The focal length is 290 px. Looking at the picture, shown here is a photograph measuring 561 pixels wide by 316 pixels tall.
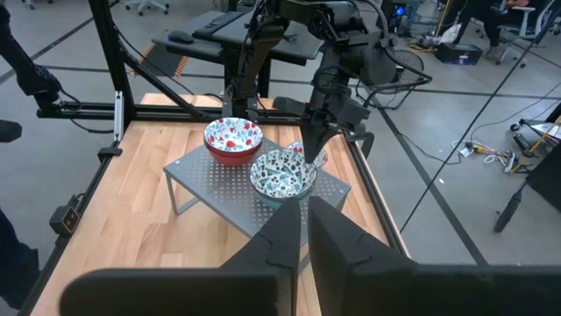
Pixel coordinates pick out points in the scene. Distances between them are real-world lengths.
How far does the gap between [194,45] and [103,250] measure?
38.01 inches

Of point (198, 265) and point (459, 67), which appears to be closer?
point (198, 265)

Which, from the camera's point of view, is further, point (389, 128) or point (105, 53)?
point (389, 128)

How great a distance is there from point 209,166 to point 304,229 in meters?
0.238

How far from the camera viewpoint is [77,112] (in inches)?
35.37

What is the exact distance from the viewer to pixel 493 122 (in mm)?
2867

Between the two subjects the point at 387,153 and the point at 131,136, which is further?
the point at 387,153

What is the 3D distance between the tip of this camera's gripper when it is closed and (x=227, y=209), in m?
0.428

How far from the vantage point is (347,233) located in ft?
0.245

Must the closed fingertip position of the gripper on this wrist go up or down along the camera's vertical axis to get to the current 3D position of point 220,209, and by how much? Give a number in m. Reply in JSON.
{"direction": "down", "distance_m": 0.072}

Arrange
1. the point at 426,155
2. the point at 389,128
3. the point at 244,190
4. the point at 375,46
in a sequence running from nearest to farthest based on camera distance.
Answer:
the point at 375,46 → the point at 244,190 → the point at 426,155 → the point at 389,128

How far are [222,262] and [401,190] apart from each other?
1.721m

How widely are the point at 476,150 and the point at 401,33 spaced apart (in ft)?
9.822

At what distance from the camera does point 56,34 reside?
317.5cm

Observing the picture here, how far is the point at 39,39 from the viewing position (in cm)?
303.2

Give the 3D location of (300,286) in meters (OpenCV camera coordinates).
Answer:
(0.044, 0.254, 0.567)

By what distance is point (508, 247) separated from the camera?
5.640 feet

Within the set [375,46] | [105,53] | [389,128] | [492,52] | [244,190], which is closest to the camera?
[375,46]

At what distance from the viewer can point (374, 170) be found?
7.004 feet

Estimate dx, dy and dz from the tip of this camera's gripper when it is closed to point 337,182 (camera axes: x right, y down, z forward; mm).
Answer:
(116, 29, 491)

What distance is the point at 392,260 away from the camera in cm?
6.2

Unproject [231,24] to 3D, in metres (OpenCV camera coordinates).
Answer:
(-0.221, -0.648, 1.354)

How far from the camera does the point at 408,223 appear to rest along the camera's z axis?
1.783 m

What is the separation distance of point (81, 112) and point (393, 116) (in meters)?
2.580

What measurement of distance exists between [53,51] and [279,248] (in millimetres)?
3799

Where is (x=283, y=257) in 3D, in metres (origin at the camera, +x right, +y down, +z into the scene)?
(0.001, 0.021, 0.062)

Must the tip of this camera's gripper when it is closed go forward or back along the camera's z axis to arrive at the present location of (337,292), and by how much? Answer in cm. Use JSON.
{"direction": "back", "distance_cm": 3.7}
